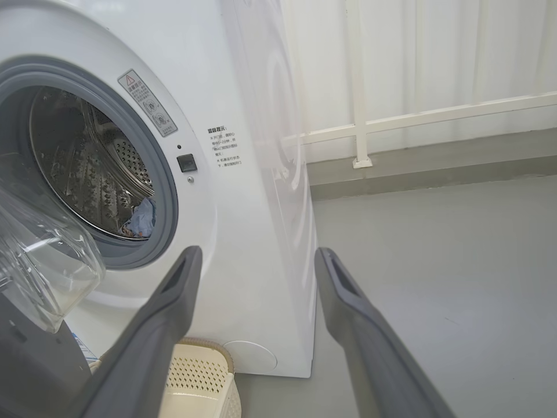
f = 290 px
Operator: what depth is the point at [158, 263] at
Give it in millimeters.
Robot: About 443 mm
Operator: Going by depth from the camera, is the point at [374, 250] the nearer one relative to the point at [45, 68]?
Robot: No
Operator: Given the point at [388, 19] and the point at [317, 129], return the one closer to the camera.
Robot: The point at [388, 19]
